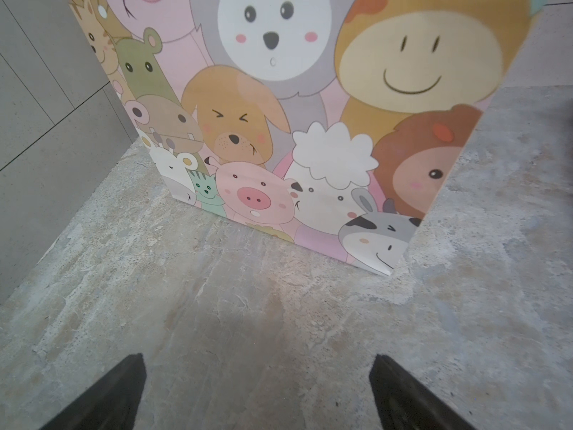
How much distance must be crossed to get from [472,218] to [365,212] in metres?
0.125

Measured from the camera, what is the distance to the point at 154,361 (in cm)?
14.6

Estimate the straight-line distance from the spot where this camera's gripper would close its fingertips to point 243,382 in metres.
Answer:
0.065

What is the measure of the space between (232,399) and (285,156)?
0.447 feet

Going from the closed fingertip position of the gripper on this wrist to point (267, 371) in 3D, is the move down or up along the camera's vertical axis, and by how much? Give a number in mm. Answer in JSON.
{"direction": "down", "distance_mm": 35}

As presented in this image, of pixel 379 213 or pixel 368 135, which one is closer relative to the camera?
pixel 368 135

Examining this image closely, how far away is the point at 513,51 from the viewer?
82 millimetres

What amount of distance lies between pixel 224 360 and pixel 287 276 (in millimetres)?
70

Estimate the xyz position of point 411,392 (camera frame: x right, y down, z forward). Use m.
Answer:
(0.037, 0.050, 0.074)

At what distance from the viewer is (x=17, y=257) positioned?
202 millimetres

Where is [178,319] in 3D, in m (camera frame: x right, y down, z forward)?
(-0.079, 0.071, 0.164)

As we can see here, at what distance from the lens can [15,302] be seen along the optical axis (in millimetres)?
173

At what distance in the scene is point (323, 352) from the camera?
0.495ft

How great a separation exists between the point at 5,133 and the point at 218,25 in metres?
0.241

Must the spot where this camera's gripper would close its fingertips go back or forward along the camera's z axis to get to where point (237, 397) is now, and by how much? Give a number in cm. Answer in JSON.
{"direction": "forward", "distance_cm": 4.4}

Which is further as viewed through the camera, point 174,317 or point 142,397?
point 174,317

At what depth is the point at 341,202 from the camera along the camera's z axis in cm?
15.2

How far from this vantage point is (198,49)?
117 mm

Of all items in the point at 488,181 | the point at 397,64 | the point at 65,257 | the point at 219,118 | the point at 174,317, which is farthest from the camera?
the point at 488,181

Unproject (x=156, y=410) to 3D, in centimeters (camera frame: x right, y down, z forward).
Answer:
(-7.7, 10.8, 12.9)

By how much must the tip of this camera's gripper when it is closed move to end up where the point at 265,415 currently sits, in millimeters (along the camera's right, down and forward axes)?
(0, 50, 39)

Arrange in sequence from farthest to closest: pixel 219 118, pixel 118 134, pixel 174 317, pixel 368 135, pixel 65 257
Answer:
1. pixel 118 134
2. pixel 65 257
3. pixel 174 317
4. pixel 219 118
5. pixel 368 135

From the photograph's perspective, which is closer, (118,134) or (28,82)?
(28,82)

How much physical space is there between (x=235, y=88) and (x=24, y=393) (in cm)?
22.3

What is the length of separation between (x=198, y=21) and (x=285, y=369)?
17.8 cm

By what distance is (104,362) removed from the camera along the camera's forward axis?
5.69 inches

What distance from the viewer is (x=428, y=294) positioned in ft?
0.575
